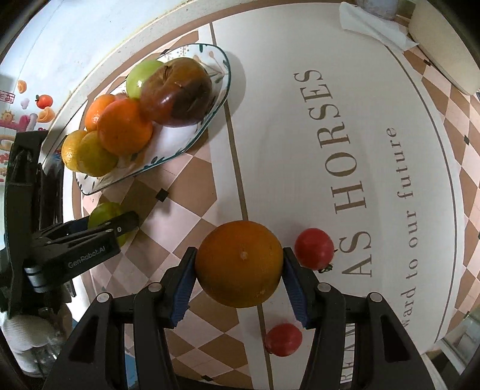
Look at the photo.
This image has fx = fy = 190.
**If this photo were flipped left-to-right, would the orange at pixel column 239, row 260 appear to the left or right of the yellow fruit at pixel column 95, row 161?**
Left

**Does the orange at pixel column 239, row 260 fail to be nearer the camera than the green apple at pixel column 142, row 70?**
No

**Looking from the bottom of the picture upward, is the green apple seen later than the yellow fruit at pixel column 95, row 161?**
Yes

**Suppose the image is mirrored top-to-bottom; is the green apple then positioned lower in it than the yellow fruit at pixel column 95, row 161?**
Yes

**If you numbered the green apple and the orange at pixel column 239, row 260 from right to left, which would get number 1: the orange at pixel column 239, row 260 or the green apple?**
The orange

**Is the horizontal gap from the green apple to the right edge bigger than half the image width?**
Yes

